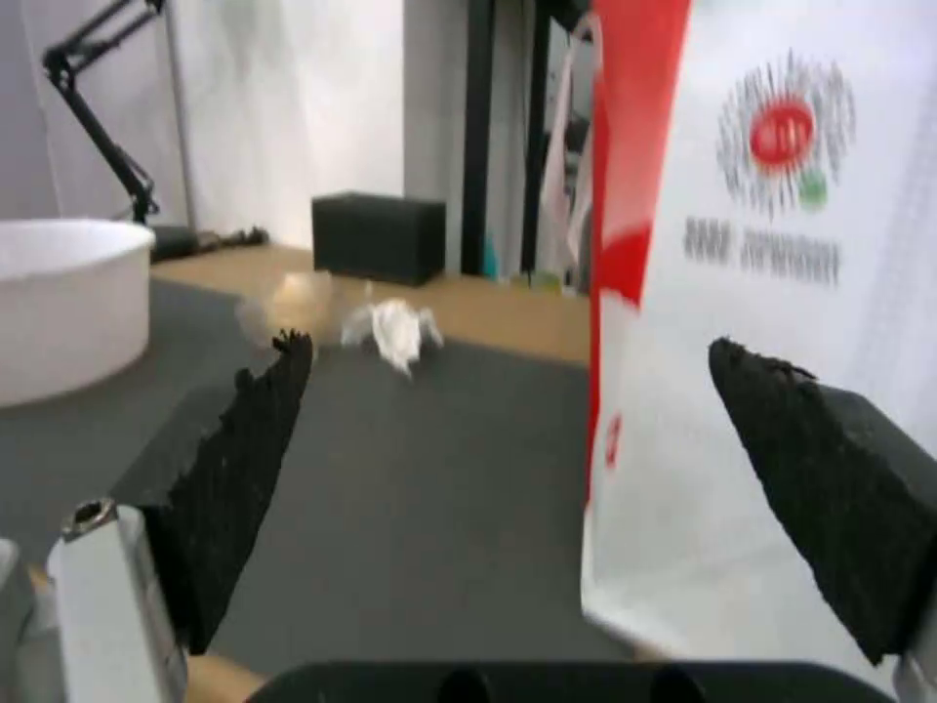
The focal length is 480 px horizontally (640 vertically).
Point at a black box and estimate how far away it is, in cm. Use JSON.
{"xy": [379, 237], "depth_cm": 77.3}
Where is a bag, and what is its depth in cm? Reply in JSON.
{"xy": [766, 164], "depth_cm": 19.1}
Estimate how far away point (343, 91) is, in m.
0.879
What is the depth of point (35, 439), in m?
0.376
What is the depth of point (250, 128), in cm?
97.2
